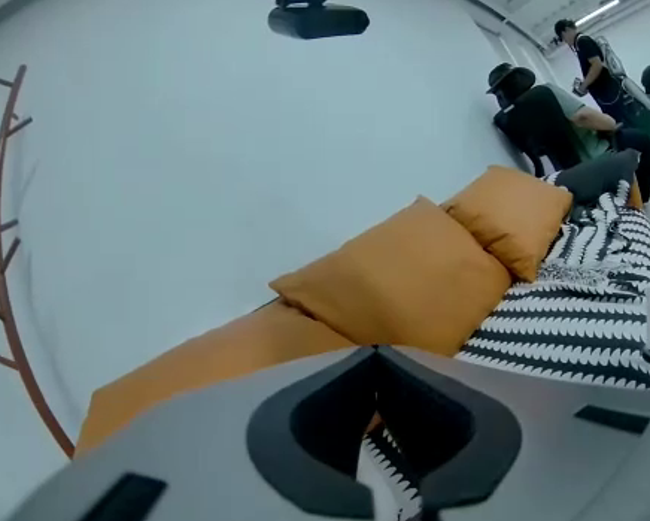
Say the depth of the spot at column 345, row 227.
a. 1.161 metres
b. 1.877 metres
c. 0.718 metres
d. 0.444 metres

c.

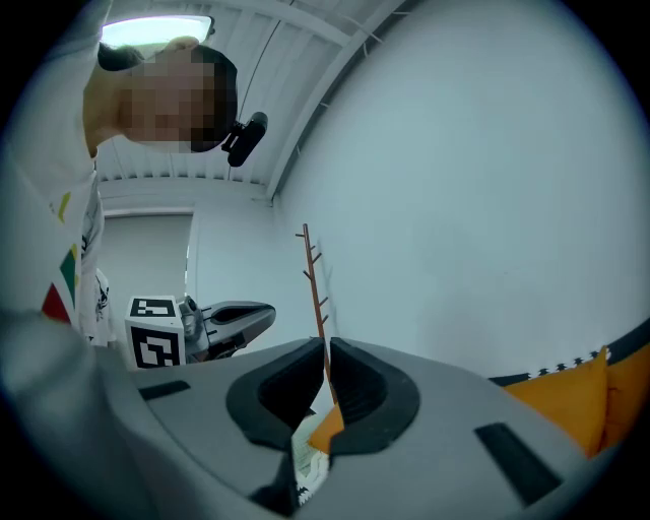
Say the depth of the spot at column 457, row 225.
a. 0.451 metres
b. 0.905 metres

a.

